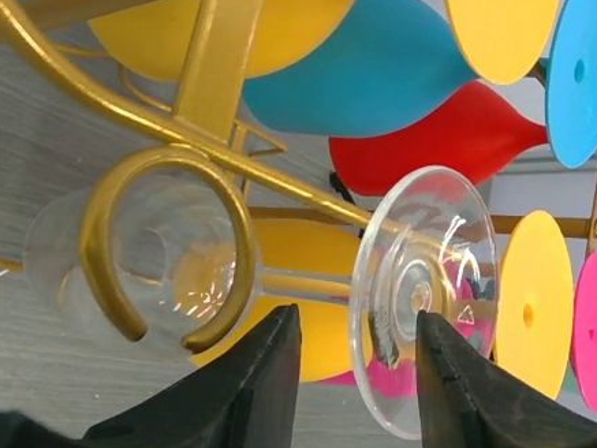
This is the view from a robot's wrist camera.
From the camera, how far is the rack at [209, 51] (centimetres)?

10.7 centimetres.

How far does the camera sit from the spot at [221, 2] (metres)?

It's 0.108 metres away.

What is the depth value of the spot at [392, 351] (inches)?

It's 5.4 inches away.

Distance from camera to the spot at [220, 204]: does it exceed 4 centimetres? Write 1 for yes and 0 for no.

1

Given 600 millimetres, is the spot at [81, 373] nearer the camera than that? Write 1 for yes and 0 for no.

1

